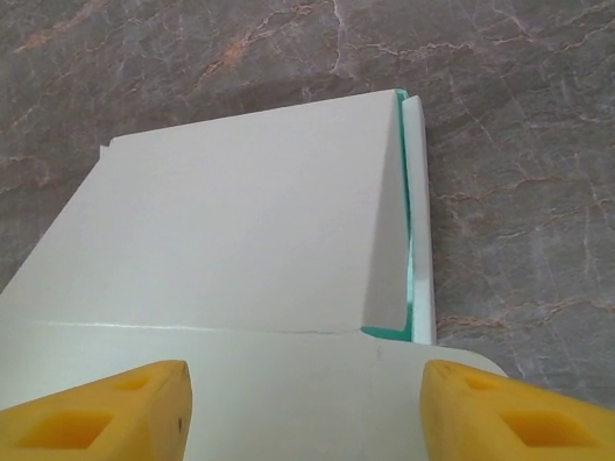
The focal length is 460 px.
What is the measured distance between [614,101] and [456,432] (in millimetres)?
166

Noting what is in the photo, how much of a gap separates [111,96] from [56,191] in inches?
2.89

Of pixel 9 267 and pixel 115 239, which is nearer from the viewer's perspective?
pixel 115 239

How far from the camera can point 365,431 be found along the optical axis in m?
0.097

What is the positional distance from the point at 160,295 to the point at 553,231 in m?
0.155

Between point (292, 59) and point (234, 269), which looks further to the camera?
point (292, 59)

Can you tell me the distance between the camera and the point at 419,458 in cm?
9.2

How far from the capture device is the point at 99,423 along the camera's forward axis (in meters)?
0.071

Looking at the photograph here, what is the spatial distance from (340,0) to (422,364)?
19.1 cm

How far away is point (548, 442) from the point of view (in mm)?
73

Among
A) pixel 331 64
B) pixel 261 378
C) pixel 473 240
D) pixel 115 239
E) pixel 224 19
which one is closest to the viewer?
pixel 261 378

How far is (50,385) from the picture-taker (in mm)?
140

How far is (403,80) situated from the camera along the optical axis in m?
0.212

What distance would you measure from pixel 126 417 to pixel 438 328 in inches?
6.24

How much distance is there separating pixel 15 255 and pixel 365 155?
268mm

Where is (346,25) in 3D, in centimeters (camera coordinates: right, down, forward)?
(2.0, -10.3, 22.4)

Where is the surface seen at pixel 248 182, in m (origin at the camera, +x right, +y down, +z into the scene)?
(-0.022, -0.018, 0.169)

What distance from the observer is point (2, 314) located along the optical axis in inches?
6.45

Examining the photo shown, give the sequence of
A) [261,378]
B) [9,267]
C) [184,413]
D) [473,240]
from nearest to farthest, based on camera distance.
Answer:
[184,413]
[261,378]
[473,240]
[9,267]

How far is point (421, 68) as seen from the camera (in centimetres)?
20.9

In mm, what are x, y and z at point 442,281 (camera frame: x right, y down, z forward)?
(59, 22, 202)

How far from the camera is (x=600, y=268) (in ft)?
0.589

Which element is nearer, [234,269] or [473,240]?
[234,269]
